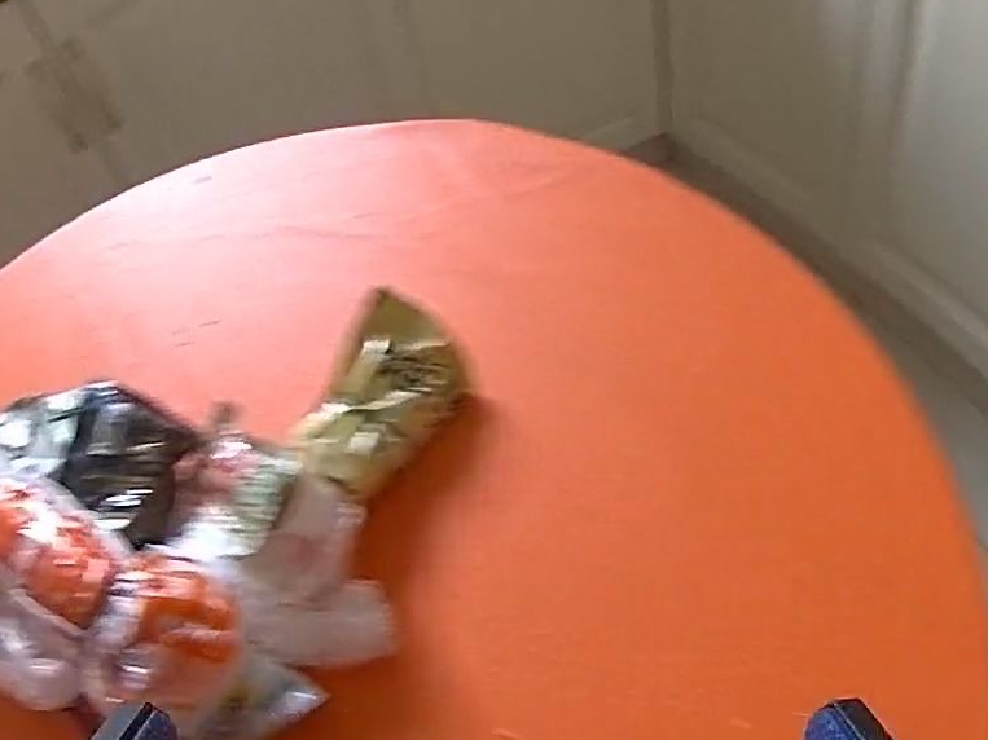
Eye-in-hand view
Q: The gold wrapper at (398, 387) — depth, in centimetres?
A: 25.6
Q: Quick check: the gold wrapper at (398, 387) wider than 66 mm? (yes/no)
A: No
